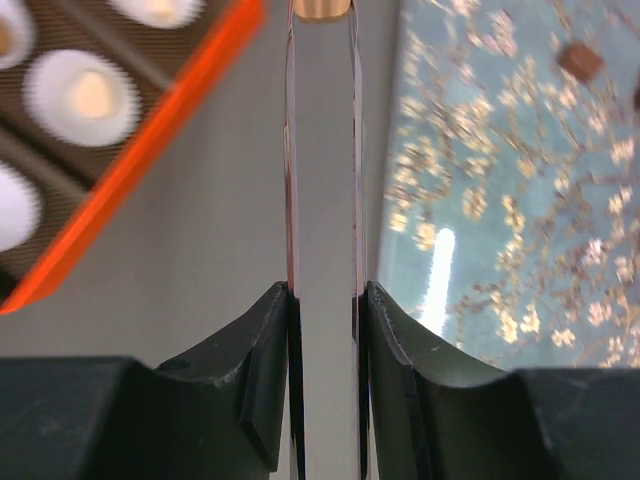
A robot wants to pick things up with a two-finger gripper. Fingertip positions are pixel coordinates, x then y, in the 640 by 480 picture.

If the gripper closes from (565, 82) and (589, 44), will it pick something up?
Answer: Yes

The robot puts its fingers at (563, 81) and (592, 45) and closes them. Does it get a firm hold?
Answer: Yes

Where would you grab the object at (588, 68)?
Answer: [[564, 83], [590, 44]]

